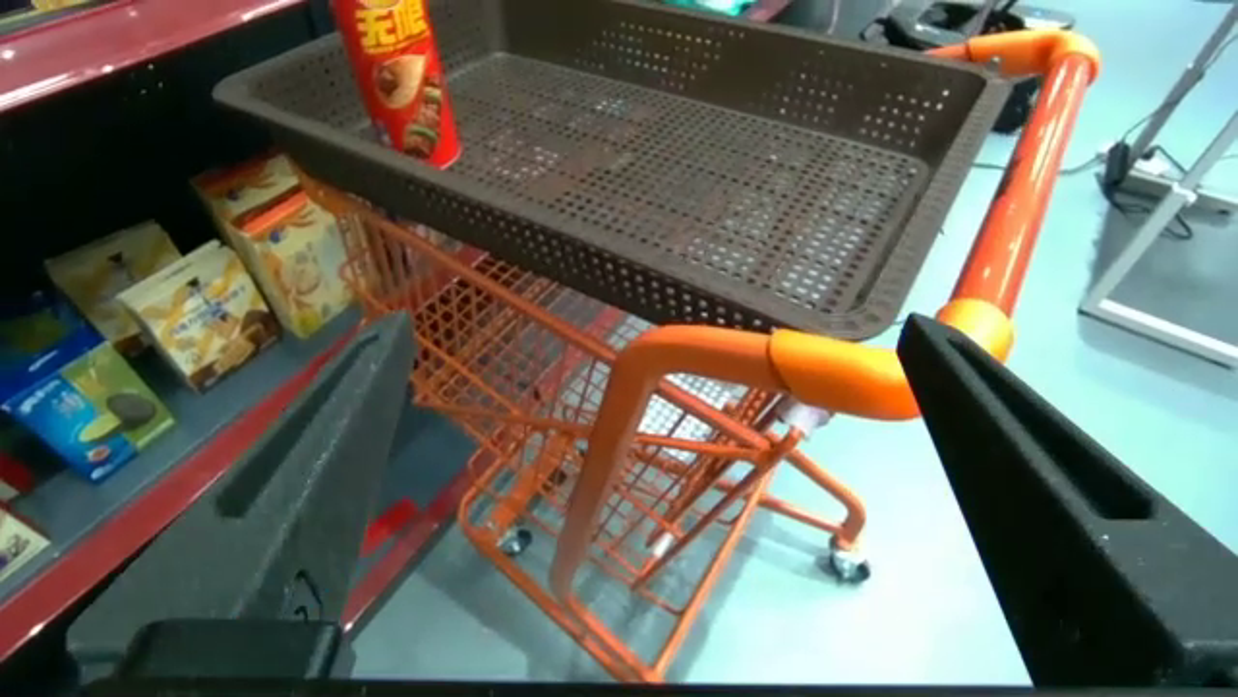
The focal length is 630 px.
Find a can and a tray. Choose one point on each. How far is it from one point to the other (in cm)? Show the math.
Can: pixel (397, 78), depth ≈ 45.1 cm
Tray: pixel (776, 213), depth ≈ 49.1 cm
Difference in the image plane ≈ 29.7 cm
Depth difference = 49.1 - 45.1 = 4.0 cm
Distance = √(difference in the image plane² + depth difference²) = √(29.7² + 4.0²) = 30.0 cm
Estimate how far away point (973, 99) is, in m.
0.48
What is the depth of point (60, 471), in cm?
61.1
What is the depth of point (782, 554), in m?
1.10
